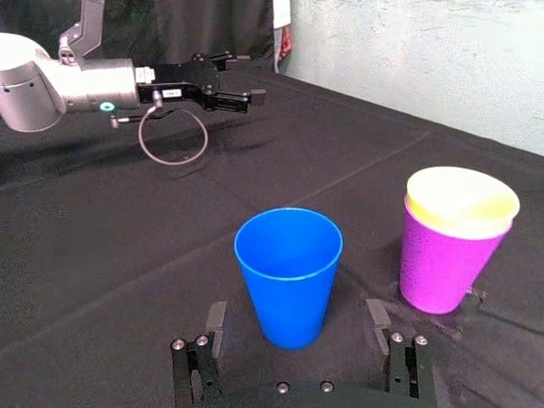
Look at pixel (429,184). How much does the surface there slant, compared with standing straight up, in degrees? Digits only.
79
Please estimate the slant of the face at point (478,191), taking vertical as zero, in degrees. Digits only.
67
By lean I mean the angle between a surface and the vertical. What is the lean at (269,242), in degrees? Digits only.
5
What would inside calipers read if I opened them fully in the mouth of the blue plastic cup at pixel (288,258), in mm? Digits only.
61
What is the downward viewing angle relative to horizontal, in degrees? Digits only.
35
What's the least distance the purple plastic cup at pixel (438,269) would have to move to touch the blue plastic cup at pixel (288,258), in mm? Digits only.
47
